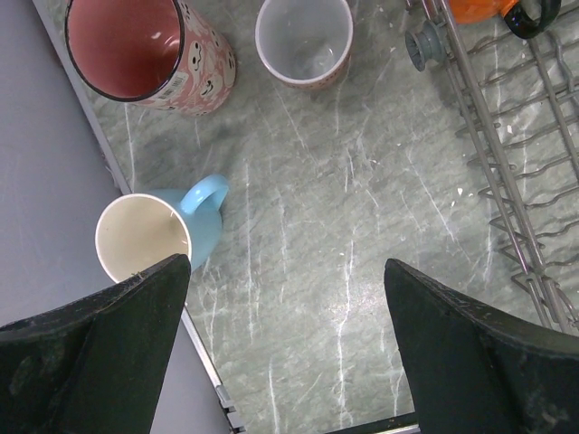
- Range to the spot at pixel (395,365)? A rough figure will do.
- around 0.37 m
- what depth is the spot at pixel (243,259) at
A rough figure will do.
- around 0.38 m
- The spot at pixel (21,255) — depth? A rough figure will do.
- around 0.28 m
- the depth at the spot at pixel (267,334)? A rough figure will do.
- around 0.39 m
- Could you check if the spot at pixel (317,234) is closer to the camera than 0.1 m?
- no
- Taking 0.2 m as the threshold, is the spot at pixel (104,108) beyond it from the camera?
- yes
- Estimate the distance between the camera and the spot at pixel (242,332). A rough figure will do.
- around 0.39 m
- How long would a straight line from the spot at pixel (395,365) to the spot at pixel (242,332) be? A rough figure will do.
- around 0.17 m
